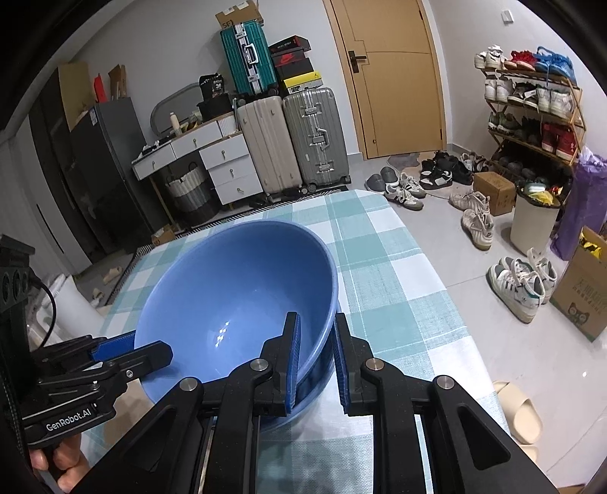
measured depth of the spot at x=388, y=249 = 0.39 m.
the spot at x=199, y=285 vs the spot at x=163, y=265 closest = The spot at x=199, y=285.
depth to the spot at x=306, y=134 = 1.56 m.
